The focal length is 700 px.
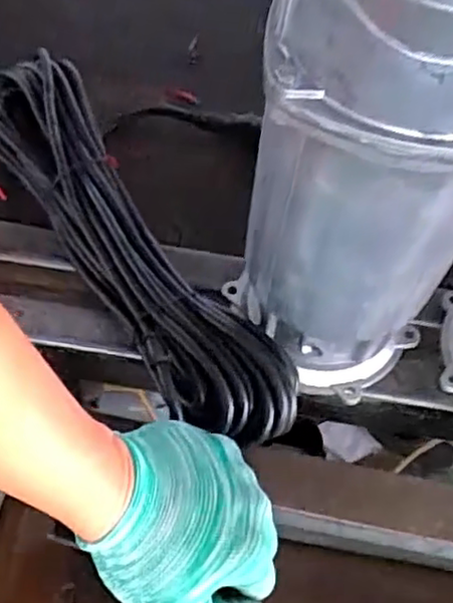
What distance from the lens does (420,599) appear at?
0.548 metres

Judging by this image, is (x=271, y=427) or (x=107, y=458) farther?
(x=271, y=427)

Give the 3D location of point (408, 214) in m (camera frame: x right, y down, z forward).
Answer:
(0.082, -0.037, 0.335)

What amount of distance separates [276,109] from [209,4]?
577mm

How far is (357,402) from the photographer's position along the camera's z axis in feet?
1.625

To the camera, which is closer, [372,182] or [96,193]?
[372,182]

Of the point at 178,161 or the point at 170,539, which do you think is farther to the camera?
the point at 178,161

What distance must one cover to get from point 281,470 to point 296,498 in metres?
0.021

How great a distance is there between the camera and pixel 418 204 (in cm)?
32.9

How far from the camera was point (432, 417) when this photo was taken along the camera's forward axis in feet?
1.686

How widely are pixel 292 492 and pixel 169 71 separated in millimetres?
461

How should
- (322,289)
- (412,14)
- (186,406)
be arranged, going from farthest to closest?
1. (186,406)
2. (322,289)
3. (412,14)

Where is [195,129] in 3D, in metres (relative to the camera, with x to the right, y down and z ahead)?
(-0.028, -0.141, 0.619)

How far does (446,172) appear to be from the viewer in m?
0.308

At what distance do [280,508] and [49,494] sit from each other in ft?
0.629

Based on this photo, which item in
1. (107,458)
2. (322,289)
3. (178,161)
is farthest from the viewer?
(178,161)

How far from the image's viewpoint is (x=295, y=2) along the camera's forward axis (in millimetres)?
303

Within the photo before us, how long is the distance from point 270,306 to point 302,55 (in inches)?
6.61

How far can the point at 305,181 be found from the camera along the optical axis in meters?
0.337

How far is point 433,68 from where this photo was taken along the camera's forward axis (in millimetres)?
277

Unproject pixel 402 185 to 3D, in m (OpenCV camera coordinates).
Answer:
(0.074, -0.047, 0.315)

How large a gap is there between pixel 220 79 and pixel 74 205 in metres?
0.280

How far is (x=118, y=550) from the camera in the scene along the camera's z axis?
350 millimetres
